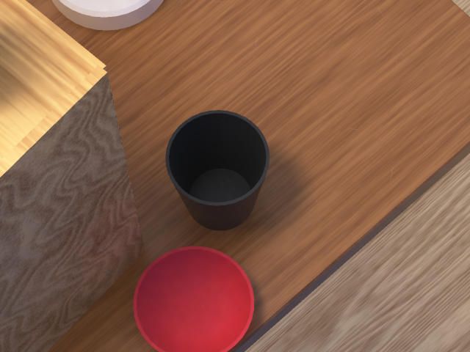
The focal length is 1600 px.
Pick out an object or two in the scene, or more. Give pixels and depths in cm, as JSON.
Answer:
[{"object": "cup", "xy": [218, 167], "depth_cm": 149.6}]

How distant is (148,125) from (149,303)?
0.183 metres

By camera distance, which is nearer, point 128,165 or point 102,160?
point 102,160

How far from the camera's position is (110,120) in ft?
3.924

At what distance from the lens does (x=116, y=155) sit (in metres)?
1.254

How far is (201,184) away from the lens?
1.492 m

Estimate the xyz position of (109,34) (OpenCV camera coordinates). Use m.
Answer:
(-0.122, -0.137, 1.559)

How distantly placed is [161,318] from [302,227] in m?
0.155

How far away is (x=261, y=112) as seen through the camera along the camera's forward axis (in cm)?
152.4

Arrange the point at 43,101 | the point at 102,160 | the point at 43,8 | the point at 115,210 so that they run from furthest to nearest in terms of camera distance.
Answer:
the point at 43,8 → the point at 115,210 → the point at 102,160 → the point at 43,101

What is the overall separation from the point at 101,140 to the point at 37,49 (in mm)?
101

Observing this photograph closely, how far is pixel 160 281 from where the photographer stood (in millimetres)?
1448

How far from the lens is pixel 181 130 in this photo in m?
1.415

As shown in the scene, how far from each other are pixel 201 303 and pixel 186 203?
0.094m

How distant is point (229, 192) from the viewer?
148.8 centimetres

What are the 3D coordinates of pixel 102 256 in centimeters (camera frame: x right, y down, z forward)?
(-11.5, 7.0, 138.6)

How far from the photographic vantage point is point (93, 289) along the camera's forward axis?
1426mm

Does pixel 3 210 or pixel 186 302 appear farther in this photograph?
pixel 186 302
